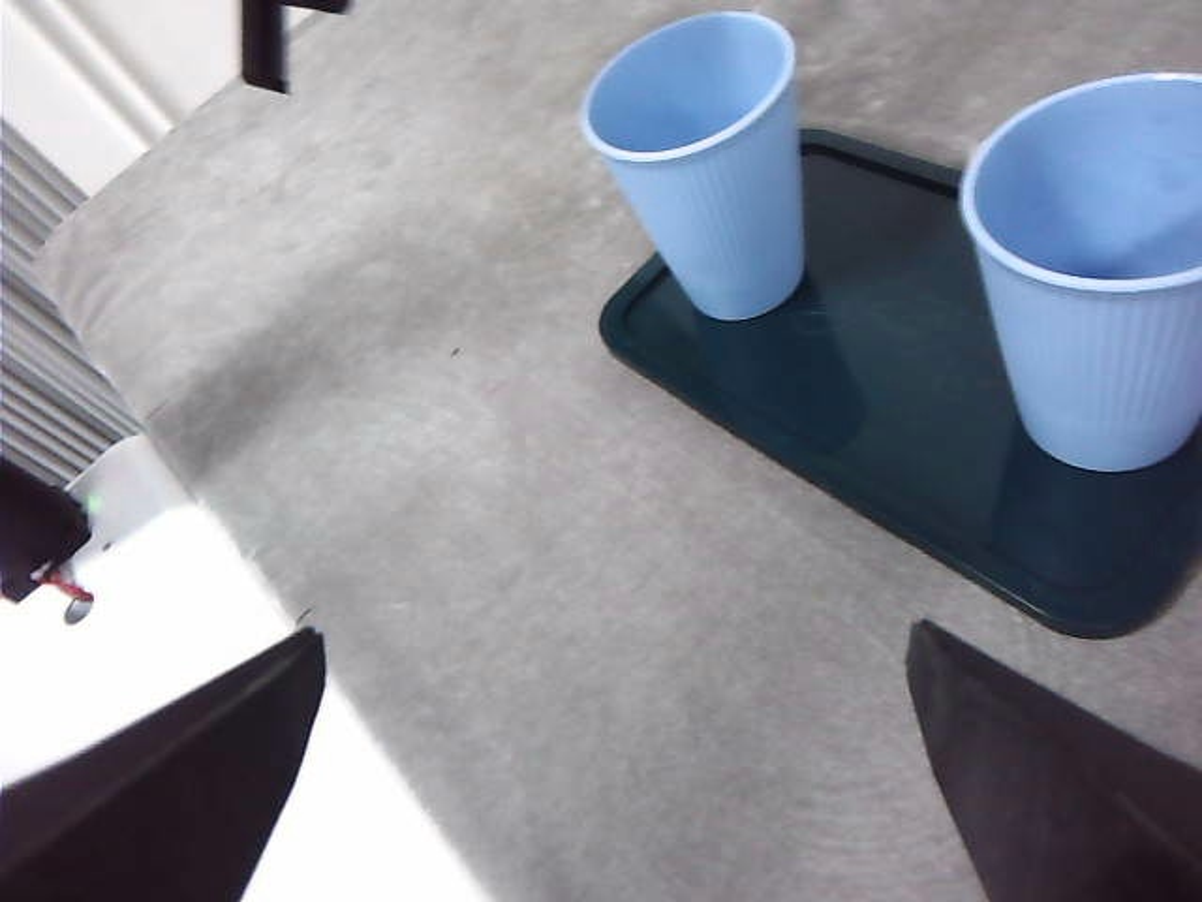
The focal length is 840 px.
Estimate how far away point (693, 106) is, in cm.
36.7
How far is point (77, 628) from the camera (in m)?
0.444
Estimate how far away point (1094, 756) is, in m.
0.084
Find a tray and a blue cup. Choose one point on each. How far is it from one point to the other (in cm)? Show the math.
Tray: pixel (870, 386), depth: about 35.0 cm
Blue cup: pixel (690, 113), depth: about 36.9 cm
Offset in the image plane: about 14.0 cm
Depth offset = 36.9 - 35.0 = 1.9 cm
Total distance = sqrt(offset in the image plane^2 + depth offset^2) = sqrt(14.0^2 + 1.9^2) = 14.1 cm
